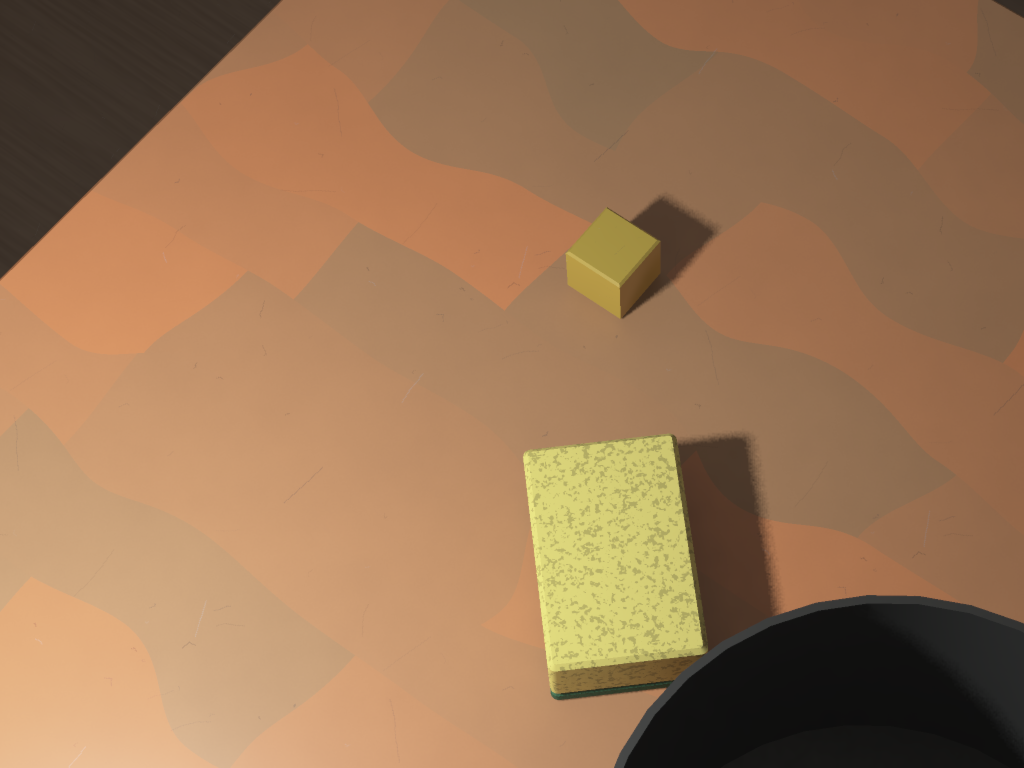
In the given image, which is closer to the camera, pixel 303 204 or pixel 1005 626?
pixel 1005 626

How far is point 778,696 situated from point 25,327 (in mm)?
360

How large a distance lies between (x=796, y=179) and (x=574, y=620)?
236mm

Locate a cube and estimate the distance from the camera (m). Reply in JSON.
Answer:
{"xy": [613, 262], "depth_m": 0.974}

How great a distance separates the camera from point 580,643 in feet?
2.926

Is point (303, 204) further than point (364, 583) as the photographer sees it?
Yes

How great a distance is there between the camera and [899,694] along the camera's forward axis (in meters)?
0.873

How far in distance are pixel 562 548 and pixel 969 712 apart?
0.162 meters

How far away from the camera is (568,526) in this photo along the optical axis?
91.4 cm

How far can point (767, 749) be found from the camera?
89.9cm

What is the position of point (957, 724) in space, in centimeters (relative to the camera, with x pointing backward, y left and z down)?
(-88.2, -16.4, 12.5)

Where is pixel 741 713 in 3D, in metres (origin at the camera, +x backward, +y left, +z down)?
(-0.860, -0.082, 0.118)

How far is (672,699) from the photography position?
797 millimetres

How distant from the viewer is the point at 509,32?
1065mm

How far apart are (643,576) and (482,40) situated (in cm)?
28.3

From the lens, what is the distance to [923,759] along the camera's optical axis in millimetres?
894

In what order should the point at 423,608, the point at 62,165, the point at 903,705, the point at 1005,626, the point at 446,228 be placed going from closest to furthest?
the point at 1005,626
the point at 903,705
the point at 423,608
the point at 446,228
the point at 62,165

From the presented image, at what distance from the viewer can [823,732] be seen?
90.1cm
